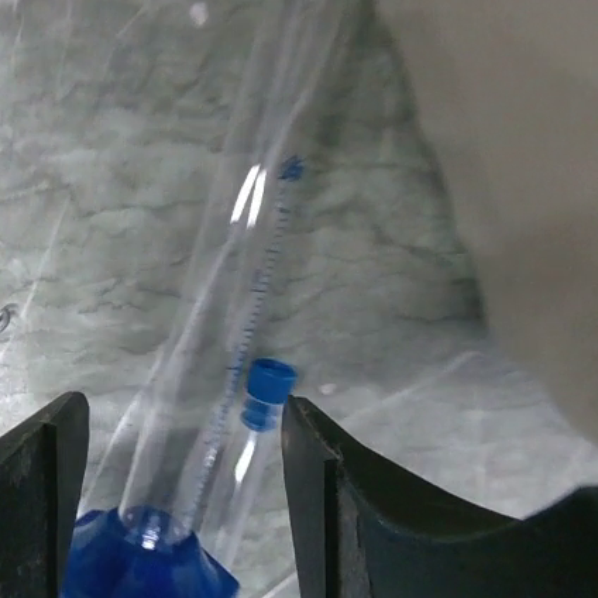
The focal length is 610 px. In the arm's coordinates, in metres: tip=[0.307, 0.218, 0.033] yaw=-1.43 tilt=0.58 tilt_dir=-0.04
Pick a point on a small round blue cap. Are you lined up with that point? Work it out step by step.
Small round blue cap: at (270, 374)
Spot straight below the gripper: (178, 371)
Offset right in the picture: about 0.026 m
Offset up in the picture: about -0.001 m
Picture right, in the arm's axes = (cos(yaw), sin(yaw)) = (cos(-1.43), sin(-1.43)) = (0.140, -0.990)
Picture up, in the arm's axes = (-sin(yaw), cos(yaw)) = (0.990, 0.140)
Move = offset right * picture right + offset up * picture up = 0.026 * (0.140, -0.990) + (-0.001) * (0.990, 0.140) = (0.003, -0.026) m
New position = tip + move = (0.307, 0.218) + (0.003, -0.026) = (0.310, 0.192) m
Distance to move = sqrt(0.003^2 + (-0.026)^2) = 0.026 m
Lined up (within 0.02 m)? 0.026 >= 0.02, so no
